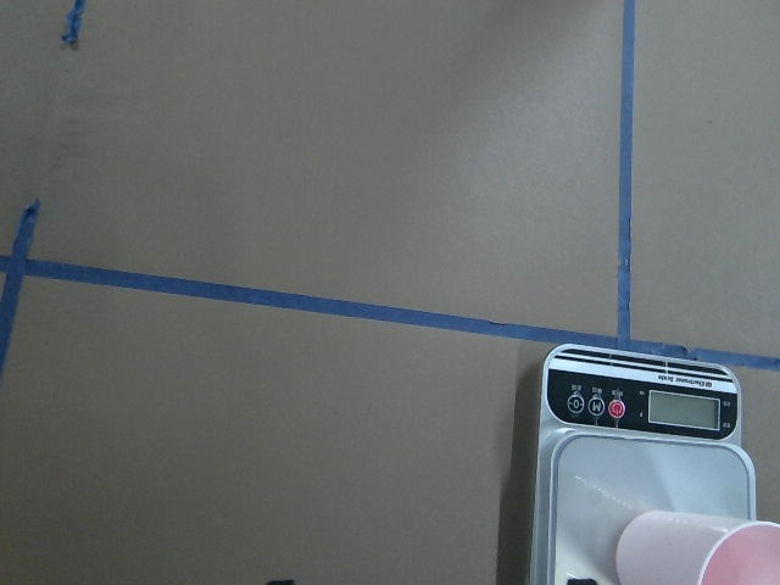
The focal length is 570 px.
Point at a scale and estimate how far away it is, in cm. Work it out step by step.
Location: (640, 432)
Endpoints: (537, 463), (754, 477)
Size in pixels = sqrt((754 - 537)**2 + (477 - 463)**2) = 217 px
Real size ~ 14.6 cm
Depth = focal length * real size / size in pixels = 570 * 14.6 / 217 = 38.4 cm
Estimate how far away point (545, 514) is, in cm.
34.7
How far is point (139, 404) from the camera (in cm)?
34.5
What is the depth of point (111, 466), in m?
0.337
